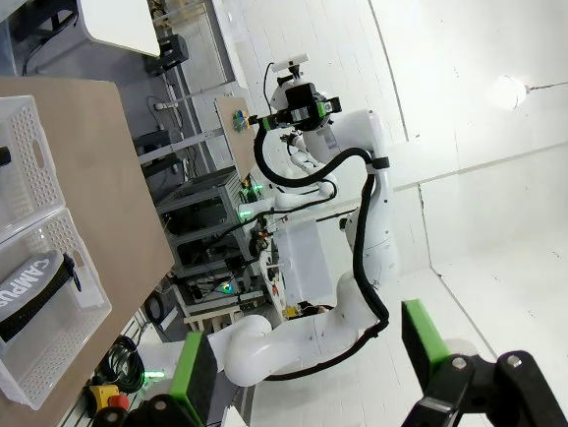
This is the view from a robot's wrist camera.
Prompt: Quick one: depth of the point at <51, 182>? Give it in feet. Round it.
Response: 2

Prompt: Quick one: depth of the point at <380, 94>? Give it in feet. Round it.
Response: 13

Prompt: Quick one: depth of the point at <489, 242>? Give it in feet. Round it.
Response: 15

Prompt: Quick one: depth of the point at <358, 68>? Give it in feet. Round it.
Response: 13

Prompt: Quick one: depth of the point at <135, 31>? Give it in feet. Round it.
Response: 4

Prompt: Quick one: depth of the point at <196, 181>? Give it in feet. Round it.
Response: 10

